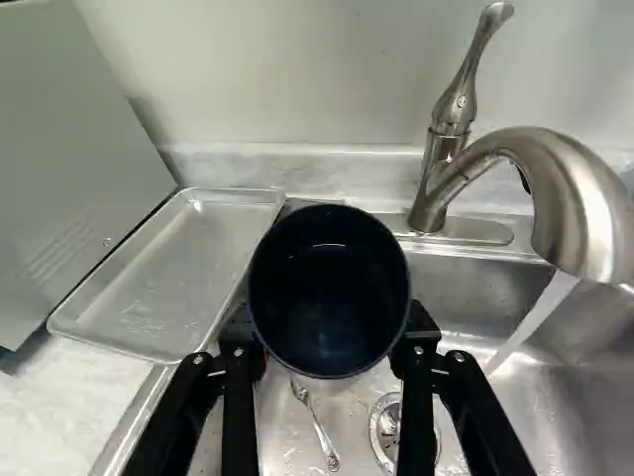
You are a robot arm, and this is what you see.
The sink at (585,407) and the dark cup at (329,297) are 47.3 centimetres apart.
The estimated distance from pixel (331,20) to pixel (115,121) is 34.7 centimetres.
Depth comparison of the sink at (585,407) and the faucet at (585,203): the farther is the sink.
Seen from the camera, the dark cup at (329,297) lies at a depth of 15.8 centimetres.
Out of pixel (150,248) and pixel (169,294), closest to the camera is pixel (169,294).
The actual distance between the faucet at (585,203) and the tray at (182,274) is close to 44.3 centimetres.
The direct distance between pixel (169,294) and pixel (150,248) works out to 12.4 centimetres.
The tray at (182,274) sits 36.8 centimetres from the camera.
